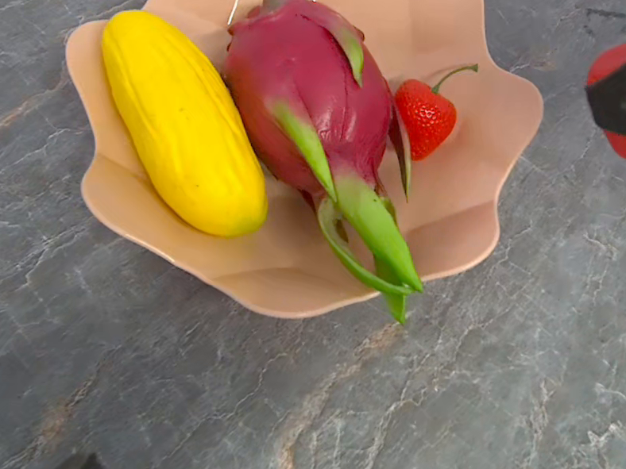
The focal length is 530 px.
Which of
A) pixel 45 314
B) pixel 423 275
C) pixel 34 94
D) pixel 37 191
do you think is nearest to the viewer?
pixel 423 275

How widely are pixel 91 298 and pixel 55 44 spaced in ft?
0.58

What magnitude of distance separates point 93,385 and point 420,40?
0.884 ft

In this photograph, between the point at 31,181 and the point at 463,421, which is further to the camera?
the point at 31,181

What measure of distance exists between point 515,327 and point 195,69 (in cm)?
22.1

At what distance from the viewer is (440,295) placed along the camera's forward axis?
31.2cm

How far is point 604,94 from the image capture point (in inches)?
7.36

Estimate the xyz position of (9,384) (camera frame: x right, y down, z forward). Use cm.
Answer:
(-14.9, 6.8, 28.9)

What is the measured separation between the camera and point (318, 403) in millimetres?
288

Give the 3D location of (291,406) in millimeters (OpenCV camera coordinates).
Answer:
(-9, 82, 287)

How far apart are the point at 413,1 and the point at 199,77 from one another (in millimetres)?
158

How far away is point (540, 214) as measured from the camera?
334 mm

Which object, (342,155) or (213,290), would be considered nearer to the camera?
(342,155)

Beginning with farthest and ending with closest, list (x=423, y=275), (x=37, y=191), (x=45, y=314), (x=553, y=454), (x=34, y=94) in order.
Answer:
(x=34, y=94) > (x=37, y=191) > (x=45, y=314) > (x=553, y=454) > (x=423, y=275)

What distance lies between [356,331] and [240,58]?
152mm

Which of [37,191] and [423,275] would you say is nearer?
[423,275]

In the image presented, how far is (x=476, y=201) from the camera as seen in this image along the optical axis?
283mm

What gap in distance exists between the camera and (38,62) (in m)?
0.37

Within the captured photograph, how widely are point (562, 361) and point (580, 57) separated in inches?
8.84

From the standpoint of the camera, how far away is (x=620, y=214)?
336 mm

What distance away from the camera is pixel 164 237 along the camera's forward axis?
0.26 metres

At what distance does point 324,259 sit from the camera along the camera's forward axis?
0.945 ft

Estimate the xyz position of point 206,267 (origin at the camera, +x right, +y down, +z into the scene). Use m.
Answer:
(-0.048, 0.013, 0.260)
